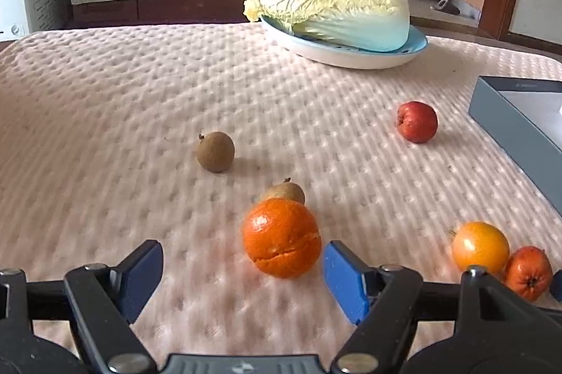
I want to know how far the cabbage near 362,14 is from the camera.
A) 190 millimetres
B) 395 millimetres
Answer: B)
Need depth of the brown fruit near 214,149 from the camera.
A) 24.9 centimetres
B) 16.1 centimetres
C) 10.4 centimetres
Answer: A)
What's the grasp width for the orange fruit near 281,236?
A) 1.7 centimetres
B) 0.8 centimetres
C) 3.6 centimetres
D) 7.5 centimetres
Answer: C)
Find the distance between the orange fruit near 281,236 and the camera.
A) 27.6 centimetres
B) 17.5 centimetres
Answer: B)
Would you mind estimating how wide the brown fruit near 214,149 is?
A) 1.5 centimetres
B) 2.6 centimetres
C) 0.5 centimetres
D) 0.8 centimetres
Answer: B)
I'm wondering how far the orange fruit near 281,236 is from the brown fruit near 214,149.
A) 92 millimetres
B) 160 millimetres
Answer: A)
